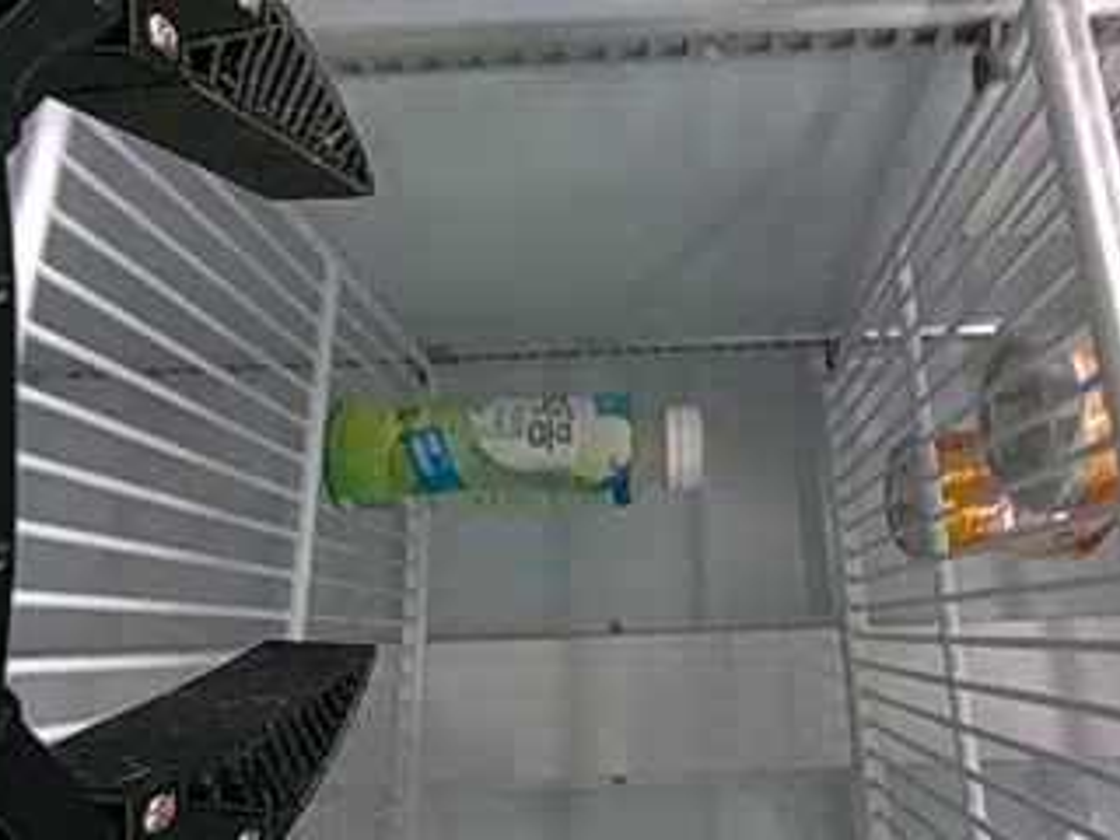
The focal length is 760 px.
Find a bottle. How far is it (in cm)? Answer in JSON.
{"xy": [512, 449], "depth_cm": 34.6}
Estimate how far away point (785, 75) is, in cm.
27.5
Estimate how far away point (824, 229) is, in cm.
38.2
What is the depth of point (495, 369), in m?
0.540
